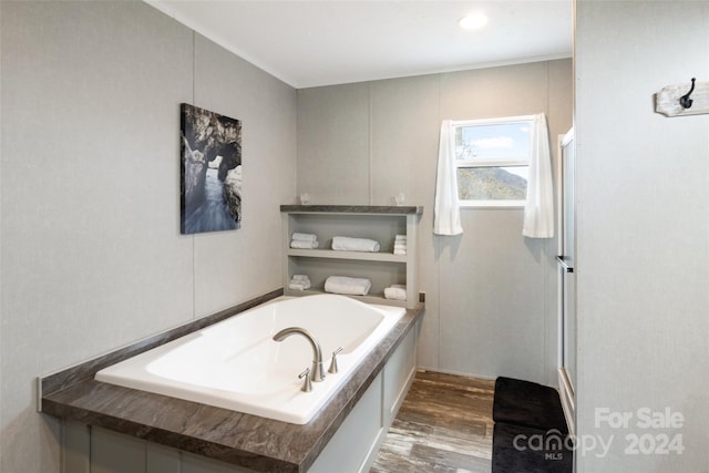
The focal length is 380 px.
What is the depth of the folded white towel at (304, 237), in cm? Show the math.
Edges: (291, 235), (317, 238)
True span ≈ 23.9 cm
Span in pixels = √((317 − 291)² + (238 − 235)²) = 26 px
Depth = focal length × true span / span in pixels = 380 × 23.9 / 26 = 349.3 cm
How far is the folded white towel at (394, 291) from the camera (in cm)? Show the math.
Edges: (383, 292), (406, 292)
True span ≈ 19.2 cm
Span in pixels = 406 − 383 = 23 px
Depth = focal length × true span / span in pixels = 380 × 19.2 / 23 = 317.2 cm
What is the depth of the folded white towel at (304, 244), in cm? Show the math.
Edges: (290, 244), (318, 245)
True span ≈ 26.6 cm
Span in pixels = √((318 − 290)² + (245 − 244)²) = 28 px
Depth = focal length × true span / span in pixels = 380 × 26.6 / 28 = 361.0 cm
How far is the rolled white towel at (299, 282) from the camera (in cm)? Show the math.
Edges: (288, 283), (311, 283)
True span ≈ 20.7 cm
Span in pixels = 311 − 288 = 23 px
Depth = focal length × true span / span in pixels = 380 × 20.7 / 23 = 342.0 cm
